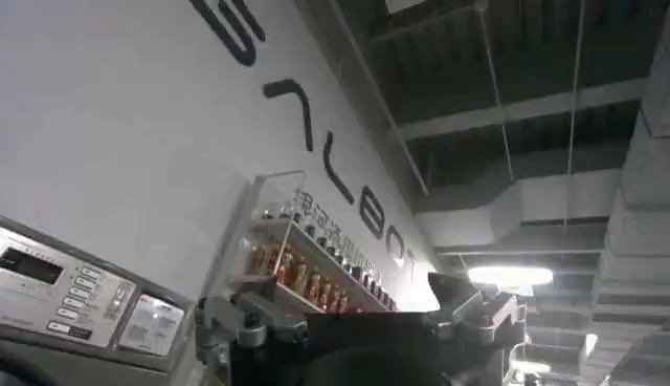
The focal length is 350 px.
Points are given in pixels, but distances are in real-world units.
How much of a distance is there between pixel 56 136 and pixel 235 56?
3.643 ft

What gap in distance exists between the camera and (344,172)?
319.8 centimetres

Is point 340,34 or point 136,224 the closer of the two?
point 136,224

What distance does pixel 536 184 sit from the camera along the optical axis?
451.3 centimetres

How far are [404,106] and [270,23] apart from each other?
2.278m

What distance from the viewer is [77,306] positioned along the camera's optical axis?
50.7cm

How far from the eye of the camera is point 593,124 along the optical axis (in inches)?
161.28

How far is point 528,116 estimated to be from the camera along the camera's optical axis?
3.700 m

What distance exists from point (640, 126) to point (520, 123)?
1.240 meters

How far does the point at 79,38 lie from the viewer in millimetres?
1329

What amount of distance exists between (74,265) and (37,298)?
58 millimetres

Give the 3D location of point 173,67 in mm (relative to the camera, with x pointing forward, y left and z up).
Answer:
(1688, 814, 646)

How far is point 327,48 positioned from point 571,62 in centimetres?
252.2

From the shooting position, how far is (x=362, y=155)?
141.05 inches

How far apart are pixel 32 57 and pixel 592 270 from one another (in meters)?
7.135

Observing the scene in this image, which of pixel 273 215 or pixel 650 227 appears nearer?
pixel 273 215

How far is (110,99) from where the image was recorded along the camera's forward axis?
141.6cm

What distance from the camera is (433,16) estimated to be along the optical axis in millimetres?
2990

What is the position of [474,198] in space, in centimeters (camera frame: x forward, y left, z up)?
(458.4, -179.6, 1.5)

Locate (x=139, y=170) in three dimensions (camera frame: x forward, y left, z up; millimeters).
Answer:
(1509, 874, 129)

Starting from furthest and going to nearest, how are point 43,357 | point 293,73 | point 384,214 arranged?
point 384,214 > point 293,73 > point 43,357

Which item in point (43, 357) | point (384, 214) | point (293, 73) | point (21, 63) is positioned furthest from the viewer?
point (384, 214)
